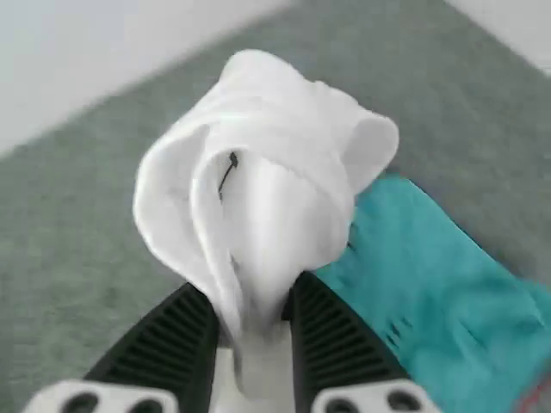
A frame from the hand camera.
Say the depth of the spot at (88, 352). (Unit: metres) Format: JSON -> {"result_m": 0.326}
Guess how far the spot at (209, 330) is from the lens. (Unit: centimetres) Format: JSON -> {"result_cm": 9.8}
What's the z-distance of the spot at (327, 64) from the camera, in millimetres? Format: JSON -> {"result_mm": 433}
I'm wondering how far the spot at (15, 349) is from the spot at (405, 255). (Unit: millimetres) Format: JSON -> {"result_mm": 333}
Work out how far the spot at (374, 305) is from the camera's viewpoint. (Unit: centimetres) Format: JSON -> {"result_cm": 25.1}
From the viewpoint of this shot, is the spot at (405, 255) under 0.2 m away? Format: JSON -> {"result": false}
